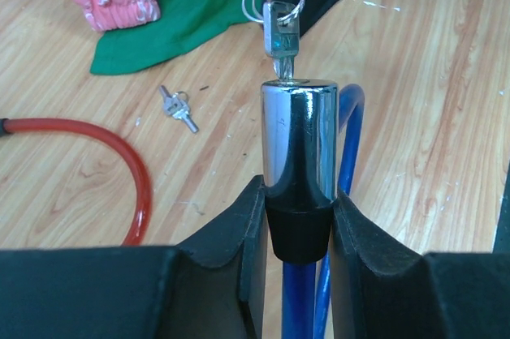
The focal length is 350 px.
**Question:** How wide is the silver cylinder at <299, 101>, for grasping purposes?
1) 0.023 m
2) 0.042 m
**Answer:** 1)

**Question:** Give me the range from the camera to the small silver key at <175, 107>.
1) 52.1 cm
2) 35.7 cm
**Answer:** 2)

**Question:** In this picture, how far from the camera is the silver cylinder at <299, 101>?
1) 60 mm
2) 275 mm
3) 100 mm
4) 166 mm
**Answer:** 3)

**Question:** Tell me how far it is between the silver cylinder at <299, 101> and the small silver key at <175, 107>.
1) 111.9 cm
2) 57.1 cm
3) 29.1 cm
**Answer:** 3)

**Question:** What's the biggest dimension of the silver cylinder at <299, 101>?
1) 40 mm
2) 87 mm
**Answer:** 1)

